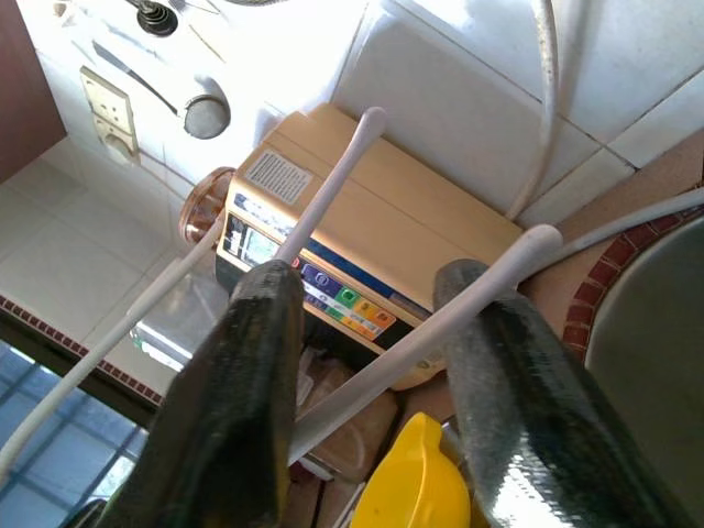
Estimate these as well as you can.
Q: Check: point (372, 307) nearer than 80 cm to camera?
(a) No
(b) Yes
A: b
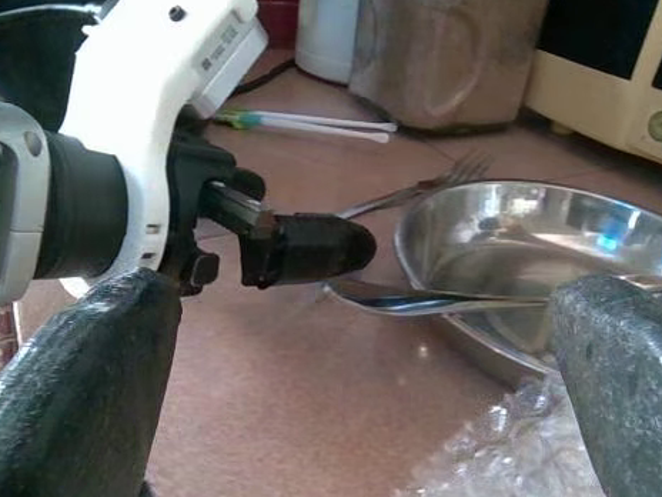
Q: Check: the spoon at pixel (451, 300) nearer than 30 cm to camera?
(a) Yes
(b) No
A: a
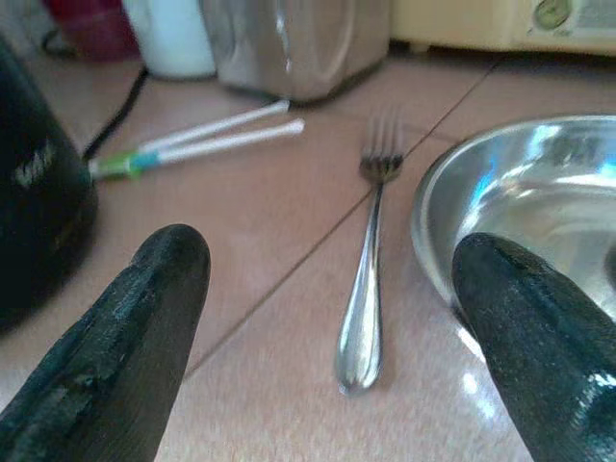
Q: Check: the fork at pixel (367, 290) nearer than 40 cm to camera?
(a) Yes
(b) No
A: a
